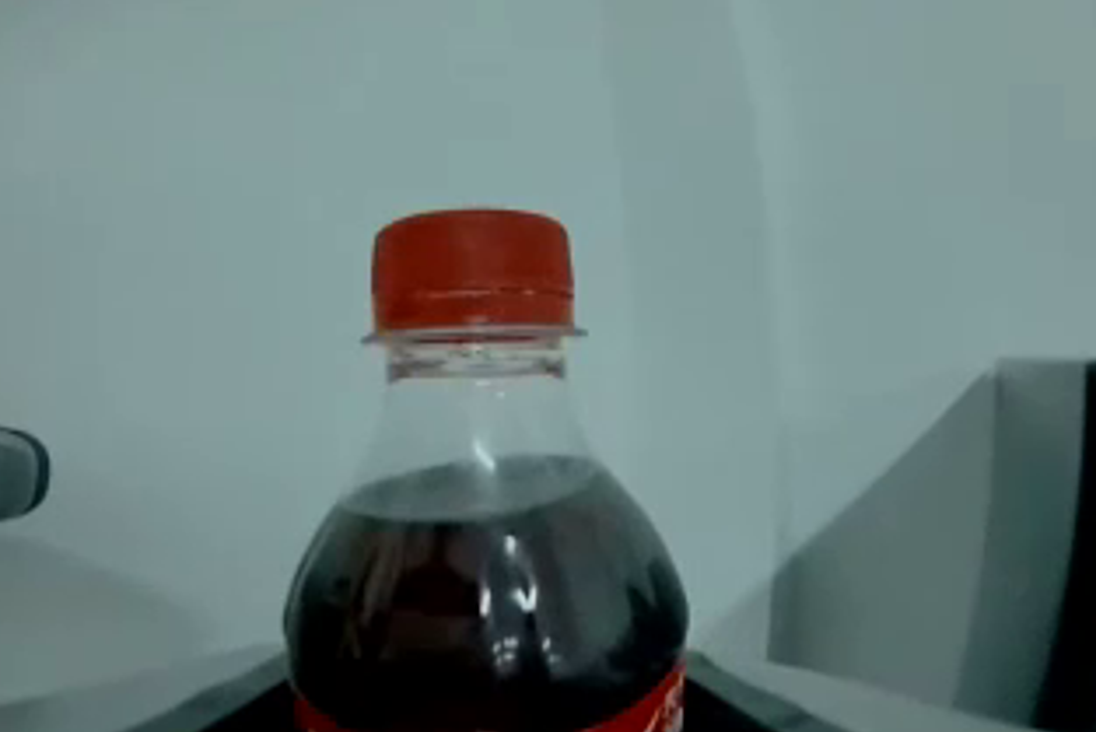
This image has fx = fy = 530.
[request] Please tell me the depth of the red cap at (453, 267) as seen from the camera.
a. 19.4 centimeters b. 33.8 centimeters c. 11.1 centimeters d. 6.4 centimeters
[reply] d
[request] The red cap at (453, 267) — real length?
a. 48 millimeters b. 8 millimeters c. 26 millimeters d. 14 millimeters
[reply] c
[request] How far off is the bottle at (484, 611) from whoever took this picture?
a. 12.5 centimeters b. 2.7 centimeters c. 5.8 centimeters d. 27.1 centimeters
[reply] c
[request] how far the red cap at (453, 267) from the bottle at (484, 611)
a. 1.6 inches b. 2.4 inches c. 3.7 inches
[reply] a
